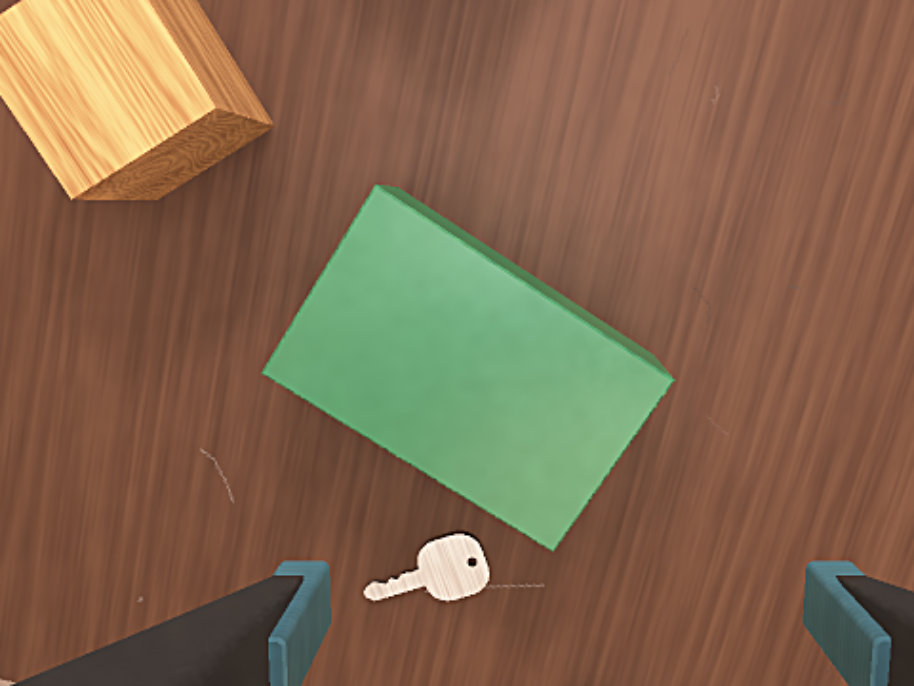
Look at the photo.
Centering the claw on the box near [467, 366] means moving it 2.5 cm to the left and 2.3 cm up.
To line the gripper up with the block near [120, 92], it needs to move 12.4 cm to the left.
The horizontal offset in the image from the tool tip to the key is 3.9 cm to the left.
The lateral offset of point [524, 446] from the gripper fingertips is 0.7 cm to the left.
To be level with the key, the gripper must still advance 15.4 cm.
